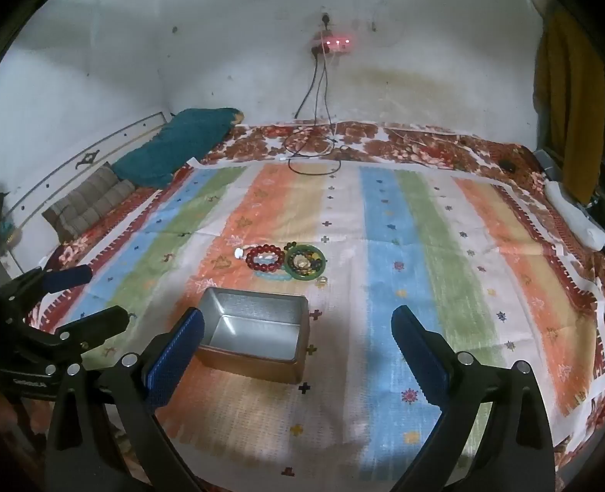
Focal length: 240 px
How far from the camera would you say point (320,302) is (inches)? ~13.8 in
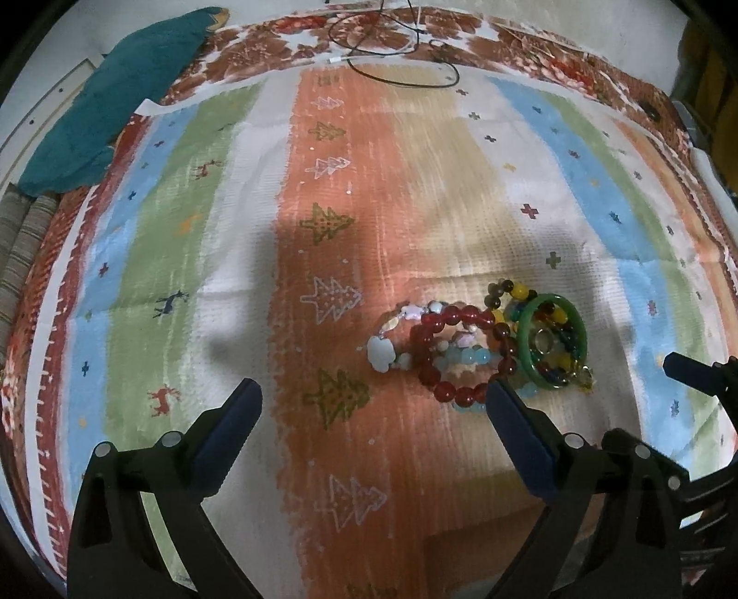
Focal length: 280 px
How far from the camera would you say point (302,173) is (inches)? ~9.3 in
